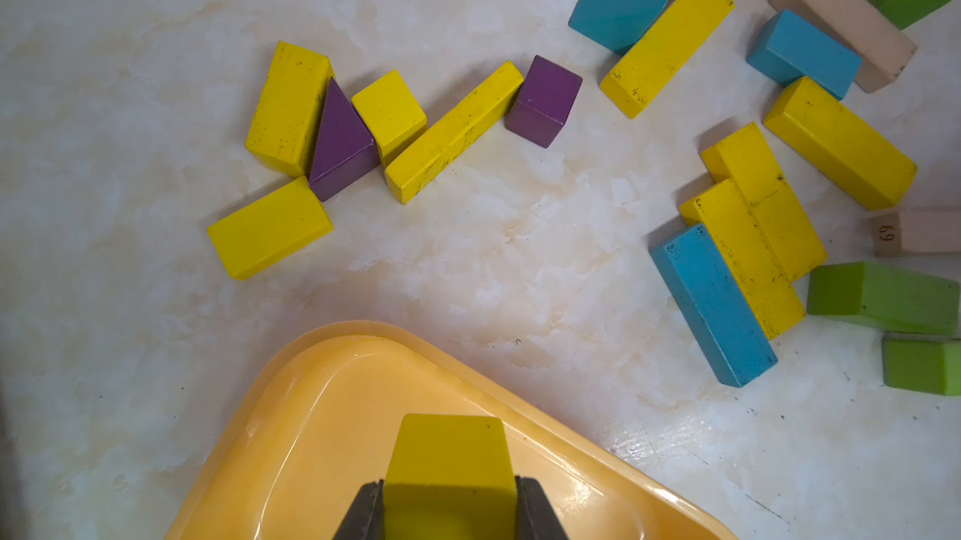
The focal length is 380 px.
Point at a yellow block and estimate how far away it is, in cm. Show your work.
Location: (473, 116)
Edge pixels: (391, 189), (520, 73)
Apparent size = sqrt((520 - 391)^2 + (189 - 73)^2) = 173 px
True size: about 9.3 cm
Depth = focal length * true size / apparent size = 380 * 9.3 / 173 = 20.4 cm
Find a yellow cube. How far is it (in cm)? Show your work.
Location: (451, 483)
Edge pixels: (384, 508), (515, 513)
Apparent size = sqrt((515 - 384)^2 + (513 - 508)^2) = 131 px
True size: about 2.9 cm
Depth = focal length * true size / apparent size = 380 * 2.9 / 131 = 8.4 cm
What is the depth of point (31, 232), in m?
0.210
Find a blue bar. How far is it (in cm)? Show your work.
Location: (697, 274)
Edge pixels: (675, 236), (753, 379)
Apparent size = sqrt((753 - 675)^2 + (379 - 236)^2) = 163 px
True size: about 9.0 cm
Depth = focal length * true size / apparent size = 380 * 9.0 / 163 = 21.0 cm
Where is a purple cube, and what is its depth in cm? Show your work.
Location: (540, 109)
Edge pixels: (519, 91), (568, 114)
Apparent size = sqrt((568 - 519)^2 + (114 - 91)^2) = 54 px
True size: about 2.9 cm
Depth = focal length * true size / apparent size = 380 * 2.9 / 54 = 20.4 cm
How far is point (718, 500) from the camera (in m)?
0.229
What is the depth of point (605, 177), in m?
0.236
